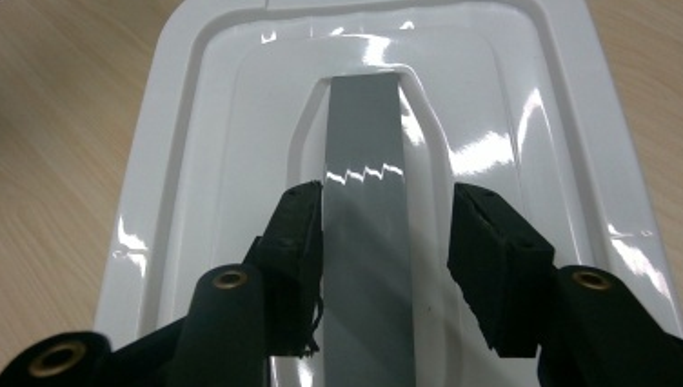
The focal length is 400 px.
The lid at x=195, y=151 lies at roughly 159 millimetres from the camera.
The surface at x=478, y=278 lies at roughly 83 millimetres from the camera.
Relative to the camera, the surface at x=651, y=331 sits at a depth of 54 millimetres.
The distance from the surface at x=680, y=49 to the lid at x=195, y=151 is 333 millimetres.
Along the camera's viewing axis, the surface at x=68, y=175 is 307 millimetres out.
The surface at x=28, y=226 and the surface at x=80, y=106 sit about 102 millimetres from each other.
